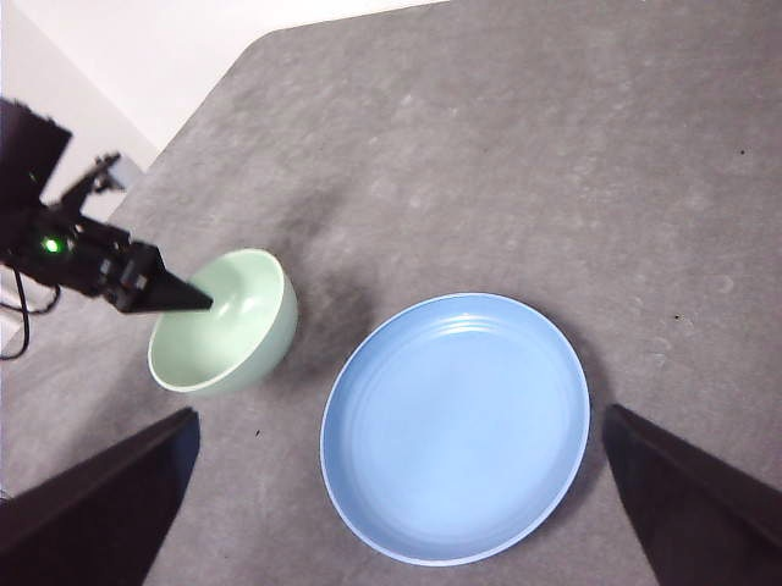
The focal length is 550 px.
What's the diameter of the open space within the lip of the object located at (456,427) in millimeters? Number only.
190
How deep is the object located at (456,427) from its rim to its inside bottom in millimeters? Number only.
21
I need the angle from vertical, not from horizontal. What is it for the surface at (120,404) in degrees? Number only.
90
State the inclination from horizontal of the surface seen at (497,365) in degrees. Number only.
5
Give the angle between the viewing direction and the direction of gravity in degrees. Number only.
44
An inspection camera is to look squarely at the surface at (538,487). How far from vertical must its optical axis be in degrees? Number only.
26
